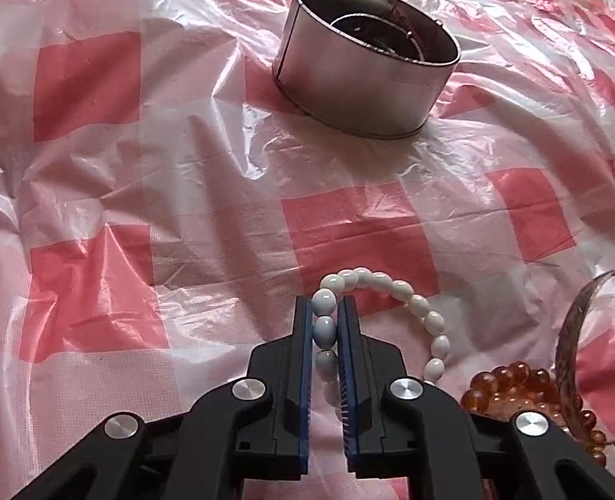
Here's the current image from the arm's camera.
Input: I want to know how far the spot at pixel <598, 258> is from the spot at pixel <482, 45>. Report lengths in meters.
Output: 0.188 m
Input: Determine whether the spot at pixel <482, 45> is positioned at a distance of less than 0.2 m from the camera.
Output: no
Input: Of the two, the spot at pixel <494, 460> and the spot at pixel <167, 223>, which one is farther back?
Output: the spot at pixel <167, 223>
Input: Between the spot at pixel <509, 396> and the spot at pixel <155, 129>, what's the distance? Report lengths in meters.
Output: 0.187 m
Input: Of the spot at pixel <230, 0> and the spot at pixel <155, 129>, which lies nearer to the camera?
Output: the spot at pixel <155, 129>
Input: Is the spot at pixel <509, 396> more than 0.24 m from where the picture was taken?
Output: no
Input: Where along the depth axis is the spot at pixel <598, 258>, counting from the camera? Report lengths in meters.
Output: 0.208 m
Input: Not the pixel distance, the real one: how far is the spot at pixel <494, 460> from the spot at pixel <230, 0>? Report lengths in meters.
Output: 0.273 m
